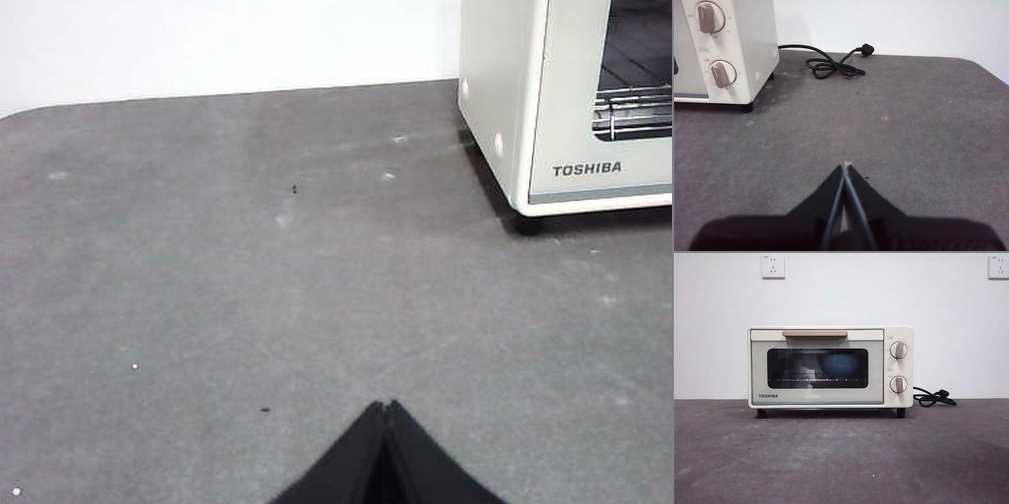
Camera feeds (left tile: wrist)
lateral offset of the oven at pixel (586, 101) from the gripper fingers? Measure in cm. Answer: About 11.0 cm to the right.
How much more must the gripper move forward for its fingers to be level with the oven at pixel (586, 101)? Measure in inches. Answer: Estimated 9.6 in.
